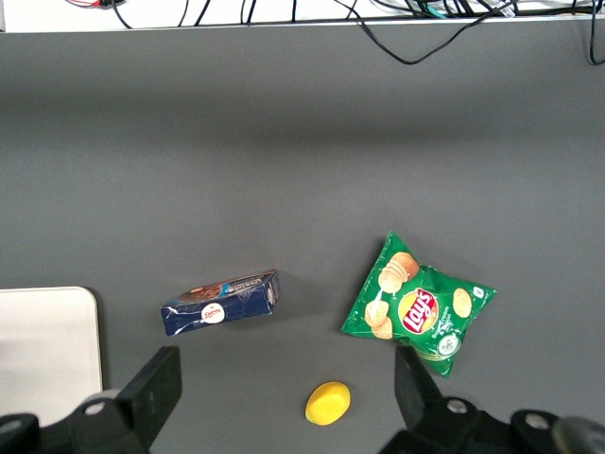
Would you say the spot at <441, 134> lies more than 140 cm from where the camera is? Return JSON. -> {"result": false}
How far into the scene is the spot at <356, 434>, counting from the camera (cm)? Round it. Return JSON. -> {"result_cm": 65}
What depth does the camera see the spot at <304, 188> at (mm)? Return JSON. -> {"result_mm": 620}
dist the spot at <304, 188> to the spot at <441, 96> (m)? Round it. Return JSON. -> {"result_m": 0.27}
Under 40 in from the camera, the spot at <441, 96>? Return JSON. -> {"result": true}
